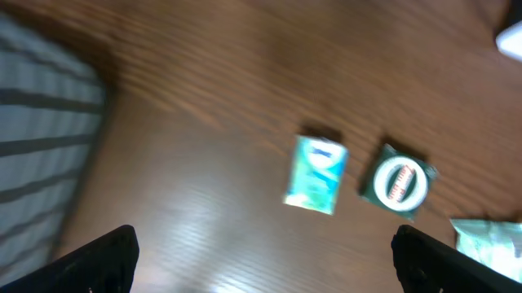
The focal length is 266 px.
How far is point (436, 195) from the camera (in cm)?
31.1
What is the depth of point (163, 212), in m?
0.31
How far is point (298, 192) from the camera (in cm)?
27.7
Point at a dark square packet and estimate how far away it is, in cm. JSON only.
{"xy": [399, 181], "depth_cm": 28.4}
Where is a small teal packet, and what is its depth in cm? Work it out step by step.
Position in the image: (316, 173)
Edge pixels: (308, 208), (324, 139)
Size in the image = √((324 - 308)² + (208 - 139)²) = 71 px
Physical size ≈ 7.4 cm
Depth = focal length × physical size / size in the image = 266 × 7.4 / 71 = 27.7 cm
